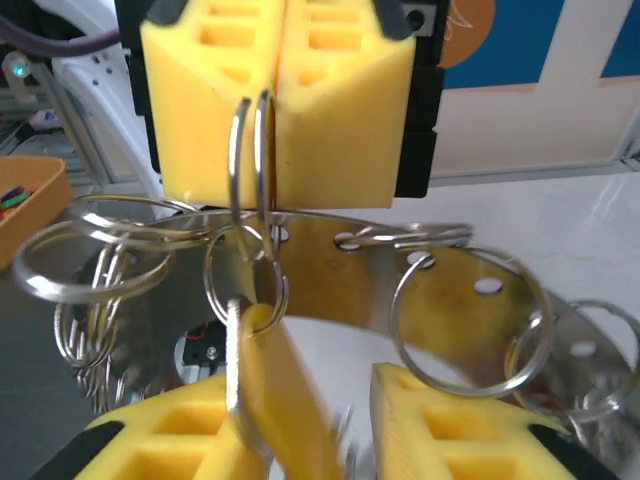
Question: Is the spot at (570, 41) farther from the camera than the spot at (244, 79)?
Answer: Yes.

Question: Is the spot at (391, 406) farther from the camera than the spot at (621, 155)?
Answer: No.

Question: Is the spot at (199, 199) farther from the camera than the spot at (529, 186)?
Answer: No.

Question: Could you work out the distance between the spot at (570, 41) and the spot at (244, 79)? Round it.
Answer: ~77 centimeters.

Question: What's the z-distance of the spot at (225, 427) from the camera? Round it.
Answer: ~6 centimeters.

